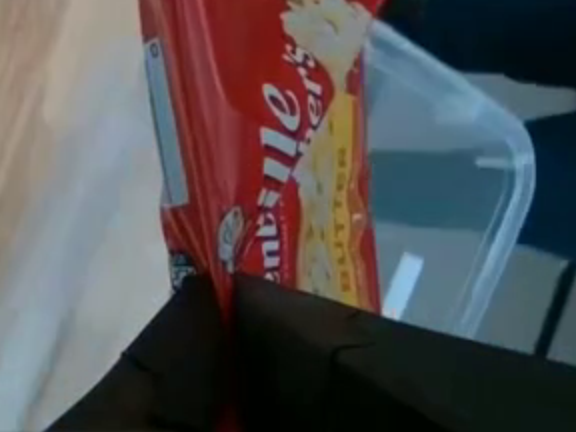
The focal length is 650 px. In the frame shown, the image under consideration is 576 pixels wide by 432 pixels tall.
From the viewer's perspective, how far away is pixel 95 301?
0.37m

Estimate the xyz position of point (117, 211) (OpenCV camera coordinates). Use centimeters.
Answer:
(-10.1, -0.3, 37.1)

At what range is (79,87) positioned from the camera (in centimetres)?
34.6

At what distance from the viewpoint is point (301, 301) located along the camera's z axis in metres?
0.09

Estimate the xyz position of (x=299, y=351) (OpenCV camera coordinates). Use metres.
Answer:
(0.001, 0.016, 0.080)

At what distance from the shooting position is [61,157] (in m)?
0.34

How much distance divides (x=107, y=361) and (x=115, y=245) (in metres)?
0.07

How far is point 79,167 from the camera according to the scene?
1.158ft

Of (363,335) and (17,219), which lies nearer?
(363,335)

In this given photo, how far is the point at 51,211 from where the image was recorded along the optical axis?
0.35m

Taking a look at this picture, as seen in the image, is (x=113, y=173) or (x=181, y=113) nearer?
(x=181, y=113)

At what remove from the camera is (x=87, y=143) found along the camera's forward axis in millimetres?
354

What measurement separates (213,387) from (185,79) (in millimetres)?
57

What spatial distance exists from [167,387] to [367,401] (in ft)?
0.07

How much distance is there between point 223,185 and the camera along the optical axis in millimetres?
111
